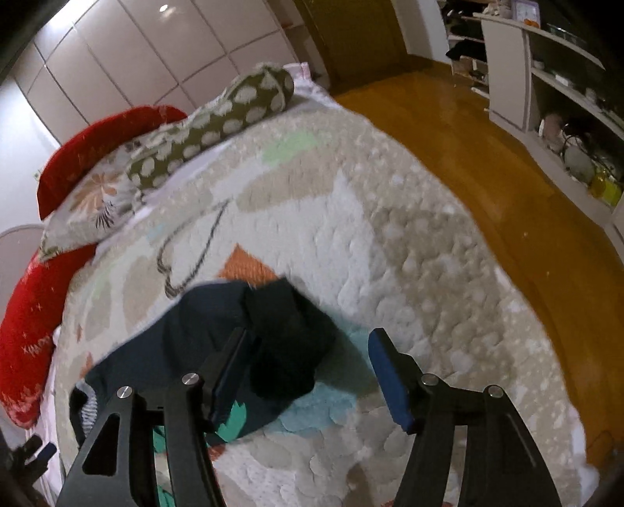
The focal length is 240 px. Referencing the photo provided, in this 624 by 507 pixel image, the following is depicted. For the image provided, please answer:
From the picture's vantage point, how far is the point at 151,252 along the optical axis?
0.292m

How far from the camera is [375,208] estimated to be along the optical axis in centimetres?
17.3

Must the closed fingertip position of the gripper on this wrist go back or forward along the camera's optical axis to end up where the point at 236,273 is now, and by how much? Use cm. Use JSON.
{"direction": "forward", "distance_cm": 6.5}

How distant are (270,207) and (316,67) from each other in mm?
2390

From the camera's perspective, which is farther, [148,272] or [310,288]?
[148,272]

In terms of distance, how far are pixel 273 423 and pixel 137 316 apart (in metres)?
0.226

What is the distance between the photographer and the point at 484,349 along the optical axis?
10.6cm

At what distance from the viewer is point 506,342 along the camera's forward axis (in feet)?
0.343

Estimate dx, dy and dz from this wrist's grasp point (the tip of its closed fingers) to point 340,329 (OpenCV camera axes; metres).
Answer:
(0.018, 0.000, 0.010)

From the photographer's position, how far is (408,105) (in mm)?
1235

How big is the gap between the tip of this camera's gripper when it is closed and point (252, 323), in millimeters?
33

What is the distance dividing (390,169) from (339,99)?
1884mm

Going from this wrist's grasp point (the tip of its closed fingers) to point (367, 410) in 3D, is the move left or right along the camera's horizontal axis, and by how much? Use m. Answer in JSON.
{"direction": "right", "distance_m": 0.032}

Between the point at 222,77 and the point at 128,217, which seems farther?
the point at 222,77

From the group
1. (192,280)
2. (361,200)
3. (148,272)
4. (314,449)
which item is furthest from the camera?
(148,272)

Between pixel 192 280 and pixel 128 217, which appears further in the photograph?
pixel 128 217

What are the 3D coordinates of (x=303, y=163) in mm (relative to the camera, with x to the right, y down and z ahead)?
(-5, -114, 241)

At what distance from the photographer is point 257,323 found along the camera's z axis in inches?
5.04

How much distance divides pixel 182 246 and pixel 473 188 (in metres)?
1.028

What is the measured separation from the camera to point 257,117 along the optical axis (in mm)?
376

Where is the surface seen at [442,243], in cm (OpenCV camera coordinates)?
(9.5, -1.8, 15.0)

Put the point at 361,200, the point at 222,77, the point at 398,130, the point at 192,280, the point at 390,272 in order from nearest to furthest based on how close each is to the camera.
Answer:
the point at 390,272 → the point at 361,200 → the point at 192,280 → the point at 398,130 → the point at 222,77

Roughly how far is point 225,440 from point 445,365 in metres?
0.146

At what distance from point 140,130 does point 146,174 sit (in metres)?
0.352

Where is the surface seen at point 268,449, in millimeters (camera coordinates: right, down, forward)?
(-25, 113, 118)

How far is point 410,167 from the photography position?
20.8 cm

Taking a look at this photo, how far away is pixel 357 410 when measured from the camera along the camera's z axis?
0.114 metres
